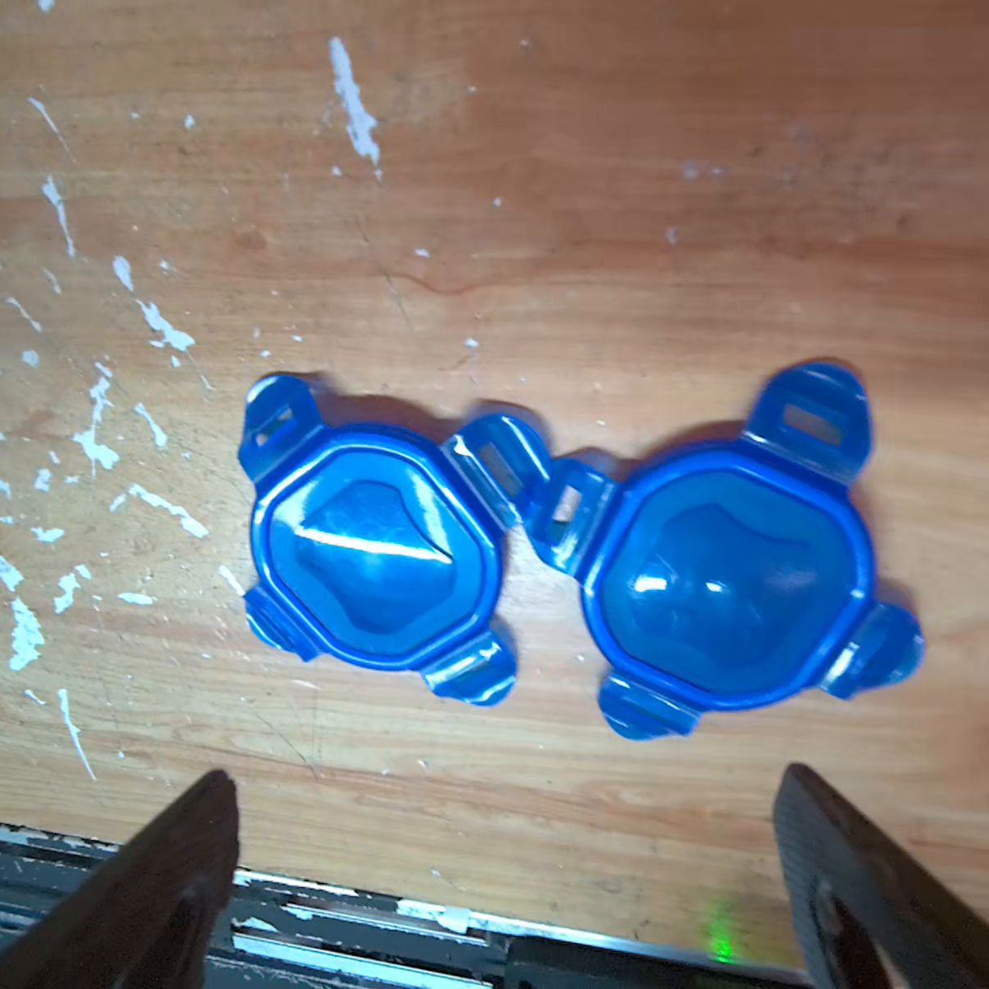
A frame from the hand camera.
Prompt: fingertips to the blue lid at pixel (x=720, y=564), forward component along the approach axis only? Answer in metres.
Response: 0.078 metres

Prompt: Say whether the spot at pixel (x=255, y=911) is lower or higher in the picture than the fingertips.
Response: Lower

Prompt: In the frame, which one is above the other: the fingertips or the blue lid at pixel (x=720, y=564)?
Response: The blue lid at pixel (x=720, y=564)

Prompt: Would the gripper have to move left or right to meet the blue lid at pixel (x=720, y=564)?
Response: Right

